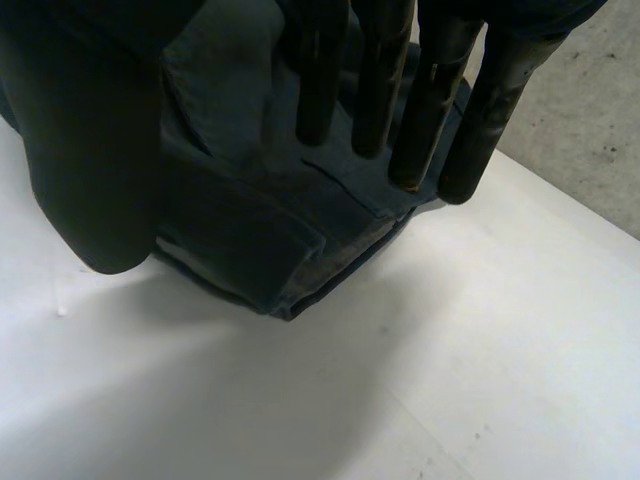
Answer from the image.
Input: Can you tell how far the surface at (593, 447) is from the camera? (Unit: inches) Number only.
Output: 6.3
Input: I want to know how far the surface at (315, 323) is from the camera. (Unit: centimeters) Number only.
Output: 15.2
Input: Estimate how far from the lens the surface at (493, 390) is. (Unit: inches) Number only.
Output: 6.4
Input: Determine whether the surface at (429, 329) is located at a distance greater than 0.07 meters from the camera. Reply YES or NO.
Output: YES.
